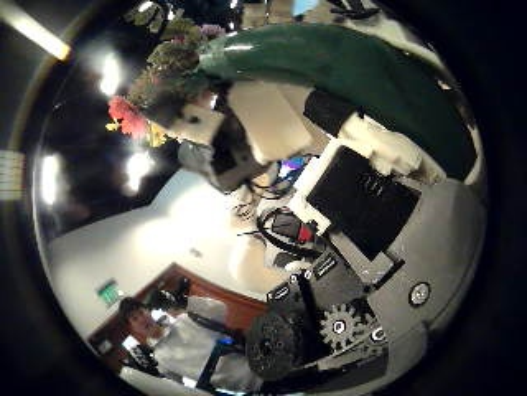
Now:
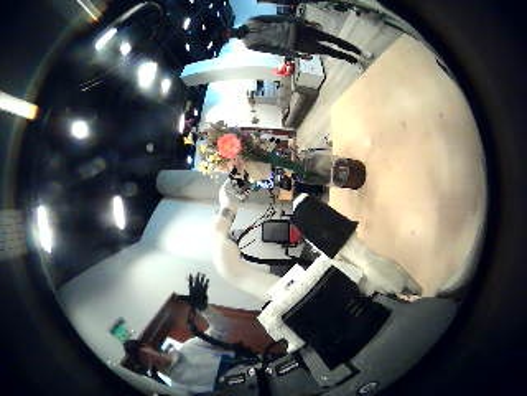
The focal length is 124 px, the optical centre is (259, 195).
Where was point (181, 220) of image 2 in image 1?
[198, 192]
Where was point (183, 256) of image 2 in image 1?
[192, 228]
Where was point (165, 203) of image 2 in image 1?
[184, 173]
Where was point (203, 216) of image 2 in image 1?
[219, 193]
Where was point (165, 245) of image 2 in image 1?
[176, 213]
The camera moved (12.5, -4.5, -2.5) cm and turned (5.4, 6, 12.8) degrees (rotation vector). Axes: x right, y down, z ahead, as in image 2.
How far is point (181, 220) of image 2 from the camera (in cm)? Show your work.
Match in image 1: (198, 192)
Lens distortion: too large to triangulate
Estimated depth ≈ 230.5 cm
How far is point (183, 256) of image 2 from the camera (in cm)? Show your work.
Match in image 1: (192, 228)
Lens distortion: too large to triangulate
Estimated depth ≈ 173.5 cm
